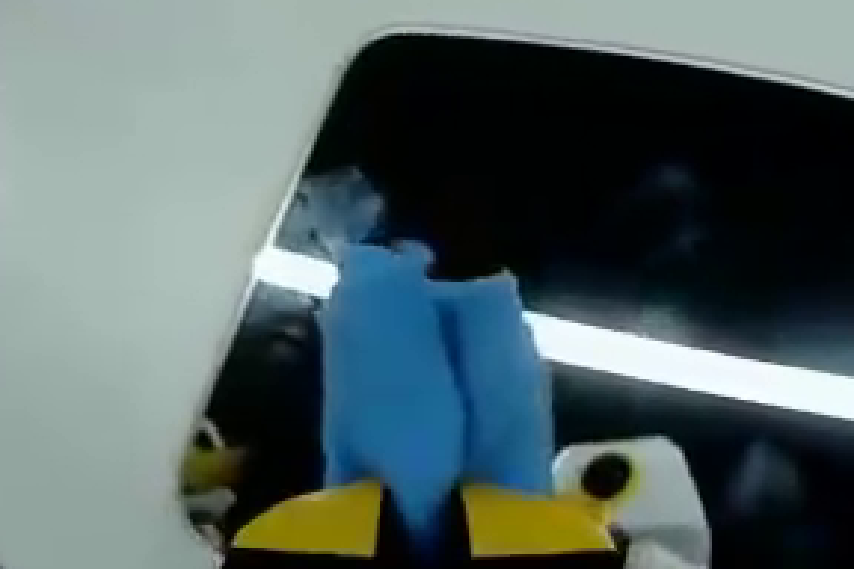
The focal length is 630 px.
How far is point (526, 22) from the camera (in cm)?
18.0
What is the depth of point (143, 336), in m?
0.177
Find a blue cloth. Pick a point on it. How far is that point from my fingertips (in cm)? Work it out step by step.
Where the fingertips would meet: at (441, 463), depth ≈ 12.8 cm
Blue cloth: at (431, 386), depth ≈ 11.1 cm
Forward = object depth - fingertip depth = 11.1 - 12.8 = -1.7 cm
Right of the fingertips ≈ -0.4 cm
Down from the fingertips ≈ -2.3 cm
Straight-line distance = √(forward² + right² + down²) = √((-1.7)² + (-0.4)² + (-2.3)²) = 2.9 cm
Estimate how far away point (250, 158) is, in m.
0.191
